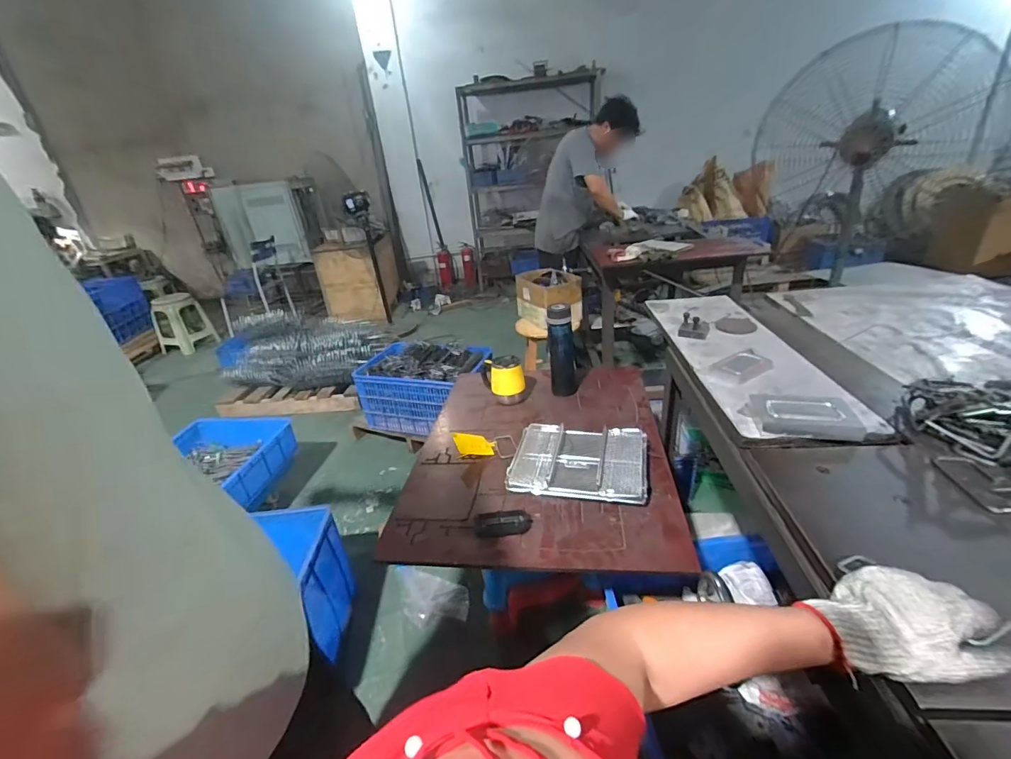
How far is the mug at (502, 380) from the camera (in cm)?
137.4
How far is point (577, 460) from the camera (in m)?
1.028
